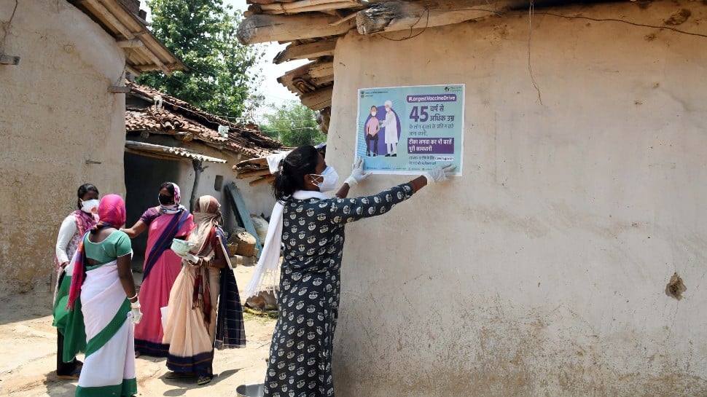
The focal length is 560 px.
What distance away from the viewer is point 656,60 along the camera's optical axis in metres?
2.96

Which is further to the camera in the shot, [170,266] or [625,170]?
[170,266]

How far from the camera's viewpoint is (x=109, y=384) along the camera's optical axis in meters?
3.96

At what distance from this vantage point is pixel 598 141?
9.96ft

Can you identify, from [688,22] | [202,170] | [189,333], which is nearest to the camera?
[688,22]

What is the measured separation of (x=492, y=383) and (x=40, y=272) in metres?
6.52

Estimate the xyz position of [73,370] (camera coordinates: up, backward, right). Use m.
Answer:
(-1.48, -4.77, -2.41)

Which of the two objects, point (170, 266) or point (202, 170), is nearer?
point (170, 266)

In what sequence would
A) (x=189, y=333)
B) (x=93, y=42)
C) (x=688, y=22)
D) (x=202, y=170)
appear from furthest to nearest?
(x=202, y=170) → (x=93, y=42) → (x=189, y=333) → (x=688, y=22)

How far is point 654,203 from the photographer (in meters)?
2.94

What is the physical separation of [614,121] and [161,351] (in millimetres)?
4560

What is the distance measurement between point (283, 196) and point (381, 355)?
3.87ft

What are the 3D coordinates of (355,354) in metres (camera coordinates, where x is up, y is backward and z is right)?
(-0.97, -3.45, 0.01)

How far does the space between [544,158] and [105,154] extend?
7.29 meters

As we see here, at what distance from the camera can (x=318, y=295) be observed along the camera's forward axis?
302 centimetres

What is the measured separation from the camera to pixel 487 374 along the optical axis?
316 centimetres

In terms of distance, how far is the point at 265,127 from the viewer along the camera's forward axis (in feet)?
110

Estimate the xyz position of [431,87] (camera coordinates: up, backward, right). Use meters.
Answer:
(0.67, -3.38, 0.48)

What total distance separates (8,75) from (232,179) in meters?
7.67

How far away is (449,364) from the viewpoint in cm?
325

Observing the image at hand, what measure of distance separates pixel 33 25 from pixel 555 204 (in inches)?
280

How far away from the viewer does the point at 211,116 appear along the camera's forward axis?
14.1 m
